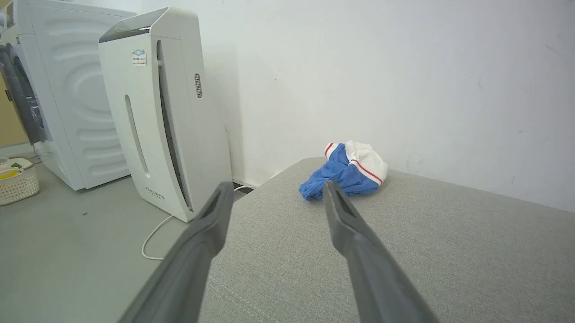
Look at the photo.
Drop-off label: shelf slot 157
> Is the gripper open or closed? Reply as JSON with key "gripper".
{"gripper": "open"}
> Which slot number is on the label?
Slot 157
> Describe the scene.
A crumpled blue and white cloth with red trim lies on a grey fabric-like surface against a white wall. To the left stand a tall white appliance with a cord and a white front-loading machine, with a woven-looking basket on the floor at the far left. Two dark gripper fingers reach in from the bottom.
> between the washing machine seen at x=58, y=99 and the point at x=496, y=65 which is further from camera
The washing machine seen at x=58, y=99
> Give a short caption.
Gripper facing a crumpled cloth
